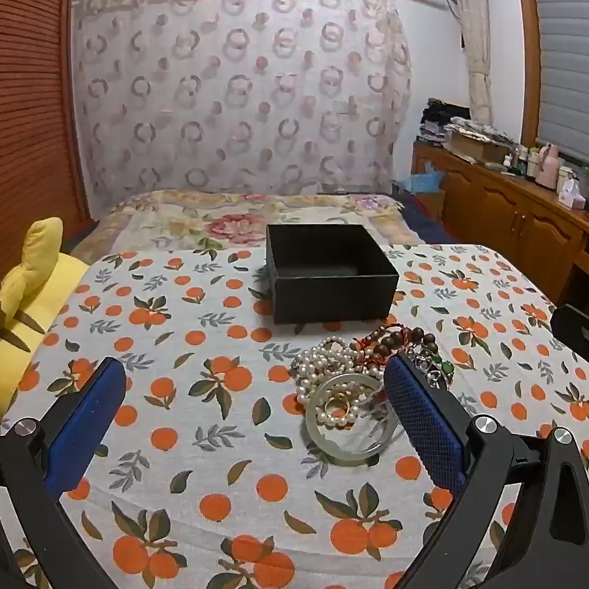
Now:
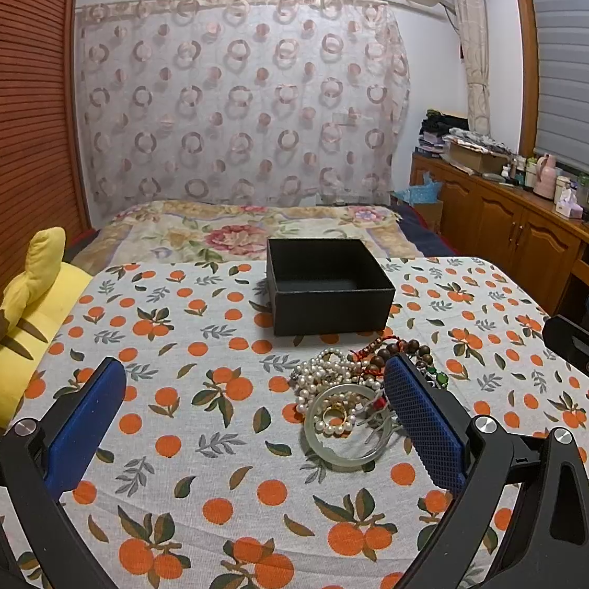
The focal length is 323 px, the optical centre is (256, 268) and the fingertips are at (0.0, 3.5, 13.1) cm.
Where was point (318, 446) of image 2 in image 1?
[320, 438]
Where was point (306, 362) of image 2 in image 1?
[307, 351]
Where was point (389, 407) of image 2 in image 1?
[391, 403]
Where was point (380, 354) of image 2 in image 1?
[384, 342]
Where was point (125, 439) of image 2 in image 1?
[120, 432]
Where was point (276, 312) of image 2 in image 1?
[276, 299]
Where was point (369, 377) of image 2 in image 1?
[373, 366]
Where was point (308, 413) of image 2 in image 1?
[310, 404]
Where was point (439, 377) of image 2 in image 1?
[445, 366]
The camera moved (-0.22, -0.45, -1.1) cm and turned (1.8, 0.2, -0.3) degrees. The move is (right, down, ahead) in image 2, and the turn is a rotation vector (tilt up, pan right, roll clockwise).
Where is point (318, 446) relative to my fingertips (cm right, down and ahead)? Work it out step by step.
Match in image 1: (320, 438)
Lens distortion: too large to triangulate
Estimated depth ≈ 21.4 cm
Right of the camera ≈ 4.7 cm
Down from the camera ≈ 13.4 cm
From the fingertips = (right, down, depth) - fingertips = (4.7, 13.4, 21.4) - (0.0, 3.5, 13.1) = (4.7, 9.9, 8.3) cm
Would the fingertips close on that exact spot? no
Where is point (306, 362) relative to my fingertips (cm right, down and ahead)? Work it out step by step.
Match in image 1: (307, 351)
Lens distortion: small
Corrected for the turn = (307, 351) rotated by (-1.8, -0.2, 0.3) degrees = (306, 362)
Disparity in x = 306 - 306 = 0 px, too small to triangulate
Estimated depth ≈ 29.3 cm
Right of the camera ≈ 4.8 cm
Down from the camera ≈ 8.9 cm
From the fingertips = (right, down, depth) - fingertips = (4.8, 8.9, 29.3) - (0.0, 3.5, 13.1) = (4.8, 5.4, 16.2) cm
Would the fingertips close on that exact spot? no
